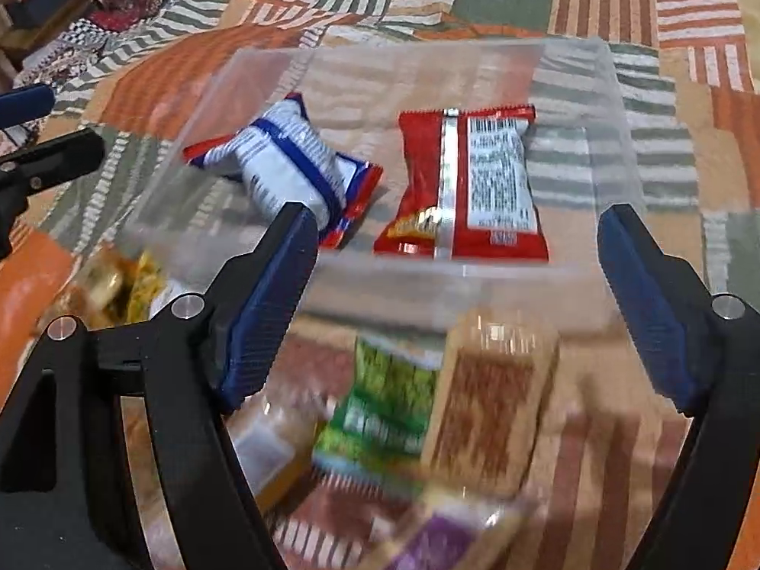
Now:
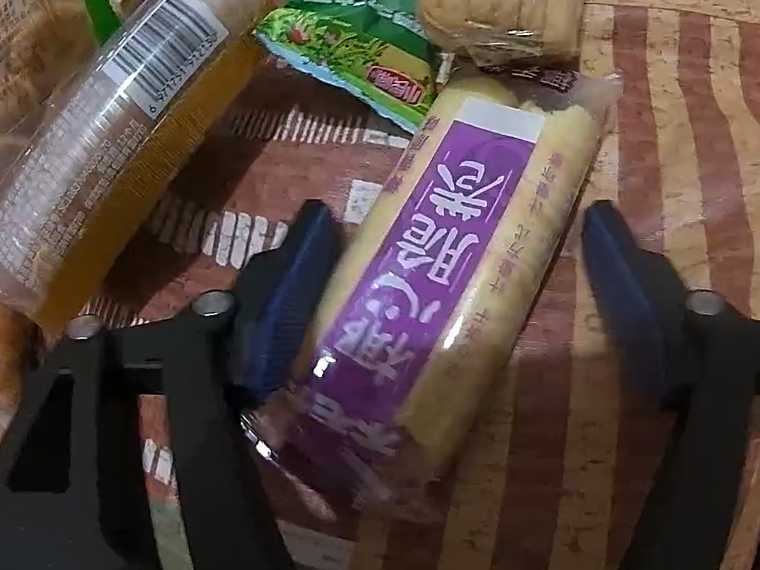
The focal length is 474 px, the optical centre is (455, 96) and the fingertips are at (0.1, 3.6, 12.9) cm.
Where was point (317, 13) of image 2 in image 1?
[353, 437]
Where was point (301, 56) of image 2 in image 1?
[343, 461]
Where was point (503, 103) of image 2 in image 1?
[466, 502]
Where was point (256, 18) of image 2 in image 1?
[313, 436]
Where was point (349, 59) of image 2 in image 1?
[374, 463]
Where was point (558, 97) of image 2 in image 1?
[502, 502]
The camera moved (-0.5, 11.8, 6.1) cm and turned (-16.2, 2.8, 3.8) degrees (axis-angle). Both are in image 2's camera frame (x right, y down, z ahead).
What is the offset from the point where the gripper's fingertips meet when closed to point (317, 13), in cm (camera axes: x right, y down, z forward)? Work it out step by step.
In image 1: (353, 437)
Lens distortion: too large to triangulate
Estimated depth ≈ 12.5 cm
Right of the camera ≈ -3.8 cm
Down from the camera ≈ -2.3 cm
From the fingertips = (right, down, depth) - fingertips = (-3.8, -2.3, 12.5) - (0.1, 3.6, 12.9) = (-3.9, -5.9, -0.4) cm
If I closed now, would that point be between the fingertips? no
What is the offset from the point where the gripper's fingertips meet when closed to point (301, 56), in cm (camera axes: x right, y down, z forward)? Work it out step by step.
In image 1: (343, 461)
Lens distortion: too large to triangulate
Estimated depth ≈ 12.0 cm
Right of the camera ≈ -4.1 cm
Down from the camera ≈ -1.1 cm
From the fingertips = (right, down, depth) - fingertips = (-4.1, -1.1, 12.0) - (0.1, 3.6, 12.9) = (-4.2, -4.7, -0.9) cm
If I closed now, would that point be between the fingertips? no
